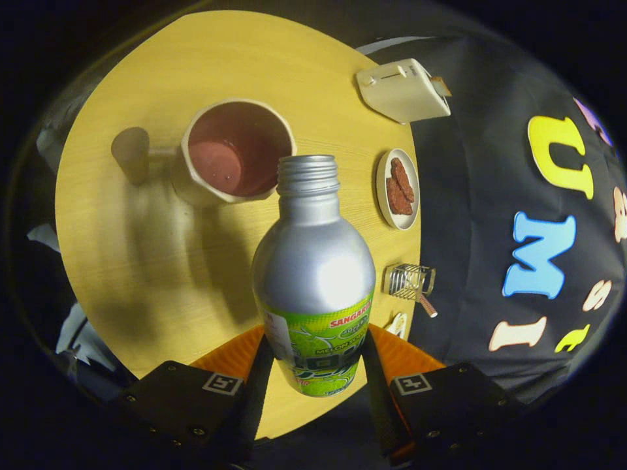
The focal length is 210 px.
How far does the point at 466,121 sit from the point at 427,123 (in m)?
0.154

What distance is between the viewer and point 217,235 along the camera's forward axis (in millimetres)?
234

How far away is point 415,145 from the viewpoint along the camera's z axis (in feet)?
2.126

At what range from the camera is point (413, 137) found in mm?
642

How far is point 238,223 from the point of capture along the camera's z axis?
0.249 meters

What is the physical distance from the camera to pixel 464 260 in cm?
59.8

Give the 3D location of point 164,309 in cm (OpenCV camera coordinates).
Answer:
(-17.5, 9.6, 18.9)

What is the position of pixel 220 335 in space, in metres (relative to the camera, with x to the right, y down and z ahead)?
(-0.120, 0.145, 0.226)

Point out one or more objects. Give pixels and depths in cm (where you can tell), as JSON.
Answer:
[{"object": "round yellow wooden worktop", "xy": [160, 261], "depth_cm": 19.3}, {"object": "clear ribbed glass holder", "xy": [409, 280]}, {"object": "small beige cylinder", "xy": [131, 154]}, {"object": "green printed label", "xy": [321, 341], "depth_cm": 9.2}, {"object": "orange ribbed mat", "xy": [401, 355], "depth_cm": 9.2}, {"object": "cream-coloured toaster", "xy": [401, 90], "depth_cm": 30.7}]

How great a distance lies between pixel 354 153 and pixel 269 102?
7.63 inches

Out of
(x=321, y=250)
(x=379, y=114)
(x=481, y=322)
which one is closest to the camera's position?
(x=321, y=250)

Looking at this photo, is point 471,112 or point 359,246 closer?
point 359,246

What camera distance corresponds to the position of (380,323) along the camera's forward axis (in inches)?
19.08

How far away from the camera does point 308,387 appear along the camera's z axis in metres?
0.115

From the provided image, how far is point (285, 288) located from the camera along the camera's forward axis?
85 mm

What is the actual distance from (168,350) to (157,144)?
0.288 m

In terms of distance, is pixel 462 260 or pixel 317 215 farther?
pixel 462 260

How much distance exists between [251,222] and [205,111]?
16.7 cm
